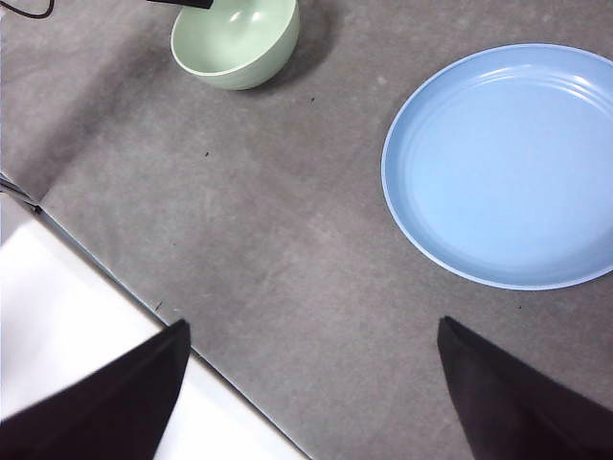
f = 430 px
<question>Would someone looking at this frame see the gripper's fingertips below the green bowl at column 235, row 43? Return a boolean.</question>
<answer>True.</answer>
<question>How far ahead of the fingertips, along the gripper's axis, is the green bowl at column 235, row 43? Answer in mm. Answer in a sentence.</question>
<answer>Looking down the gripper's axis, the fingertips are behind the green bowl at column 235, row 43 by 431 mm.</answer>
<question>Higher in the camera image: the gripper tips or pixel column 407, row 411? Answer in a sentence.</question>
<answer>In the camera image, the gripper tips appear higher than pixel column 407, row 411.</answer>
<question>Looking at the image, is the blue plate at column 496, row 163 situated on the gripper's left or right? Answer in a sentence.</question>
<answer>To reach the blue plate at column 496, row 163, the hand has to go right.</answer>
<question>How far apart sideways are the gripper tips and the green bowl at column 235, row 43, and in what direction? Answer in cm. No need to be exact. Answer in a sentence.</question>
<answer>The off-center distance of the green bowl at column 235, row 43 from the gripper centerline is 9 cm to the left.</answer>
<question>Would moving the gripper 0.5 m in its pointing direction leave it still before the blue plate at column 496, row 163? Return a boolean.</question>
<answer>false</answer>
